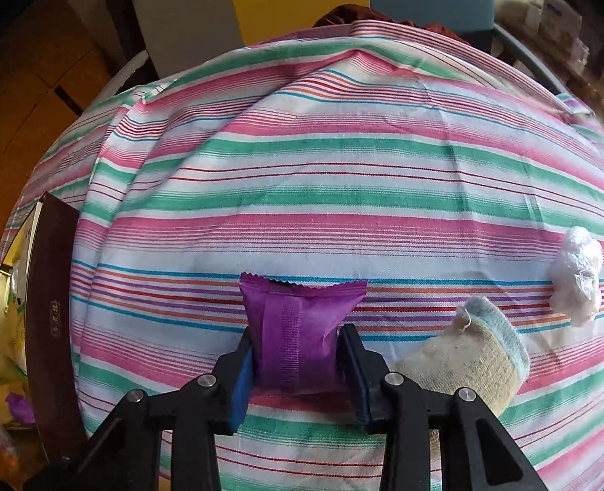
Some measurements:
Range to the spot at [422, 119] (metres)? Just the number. 0.165
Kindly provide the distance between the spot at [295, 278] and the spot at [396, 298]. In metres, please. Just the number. 0.055
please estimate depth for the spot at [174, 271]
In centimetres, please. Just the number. 14.4
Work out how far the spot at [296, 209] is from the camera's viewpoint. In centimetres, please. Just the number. 14.9
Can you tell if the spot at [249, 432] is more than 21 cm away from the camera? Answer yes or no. No.
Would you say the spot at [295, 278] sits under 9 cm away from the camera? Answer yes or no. No.
